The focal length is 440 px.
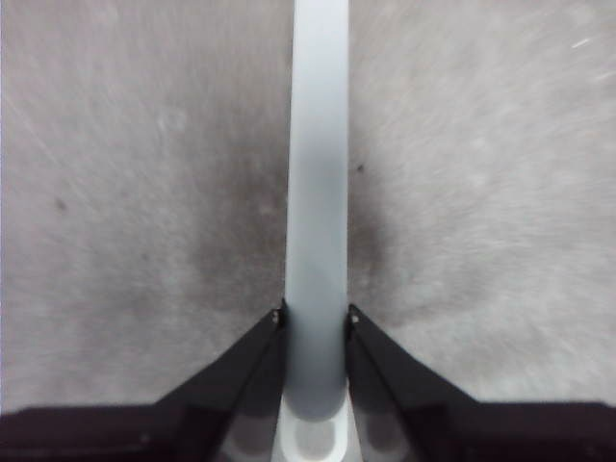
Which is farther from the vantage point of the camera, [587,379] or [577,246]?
[577,246]

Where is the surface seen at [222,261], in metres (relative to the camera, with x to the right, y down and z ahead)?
(-0.044, 0.014, 0.208)

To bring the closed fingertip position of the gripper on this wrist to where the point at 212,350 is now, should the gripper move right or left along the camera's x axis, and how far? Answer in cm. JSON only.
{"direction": "left", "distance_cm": 4.6}

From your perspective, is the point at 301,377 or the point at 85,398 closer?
the point at 301,377

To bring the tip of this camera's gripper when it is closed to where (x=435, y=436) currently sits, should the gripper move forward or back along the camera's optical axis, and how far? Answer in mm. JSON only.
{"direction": "back", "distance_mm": 69}

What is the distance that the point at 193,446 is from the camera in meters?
0.062

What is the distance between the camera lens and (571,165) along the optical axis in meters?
0.248

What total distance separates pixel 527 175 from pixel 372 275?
0.351ft

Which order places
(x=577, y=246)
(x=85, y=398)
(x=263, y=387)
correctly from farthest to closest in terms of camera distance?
(x=577, y=246) → (x=85, y=398) → (x=263, y=387)

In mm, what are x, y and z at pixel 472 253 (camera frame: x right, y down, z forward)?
(80, 11, 225)

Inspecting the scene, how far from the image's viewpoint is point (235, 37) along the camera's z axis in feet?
0.811

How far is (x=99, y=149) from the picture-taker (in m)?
0.218

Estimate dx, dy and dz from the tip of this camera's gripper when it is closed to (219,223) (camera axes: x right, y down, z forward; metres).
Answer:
(-0.047, -0.031, 0.081)

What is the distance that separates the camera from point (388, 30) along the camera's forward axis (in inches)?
10.33

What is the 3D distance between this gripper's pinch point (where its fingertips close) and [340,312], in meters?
0.015

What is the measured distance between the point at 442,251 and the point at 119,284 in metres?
0.156

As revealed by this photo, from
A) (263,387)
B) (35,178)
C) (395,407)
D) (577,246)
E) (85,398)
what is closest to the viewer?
(395,407)

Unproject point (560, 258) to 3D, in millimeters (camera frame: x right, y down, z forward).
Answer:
(128, 14, 230)

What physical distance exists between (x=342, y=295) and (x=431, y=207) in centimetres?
12.5

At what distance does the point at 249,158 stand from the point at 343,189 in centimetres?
11.4

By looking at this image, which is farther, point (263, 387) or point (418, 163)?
point (418, 163)

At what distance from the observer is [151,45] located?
239mm

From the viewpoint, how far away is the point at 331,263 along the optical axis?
0.120 meters

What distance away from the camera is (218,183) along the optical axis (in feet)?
0.722

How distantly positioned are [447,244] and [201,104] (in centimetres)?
14.8

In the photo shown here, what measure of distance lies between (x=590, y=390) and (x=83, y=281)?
0.798 feet

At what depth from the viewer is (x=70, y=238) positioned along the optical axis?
20.3 cm
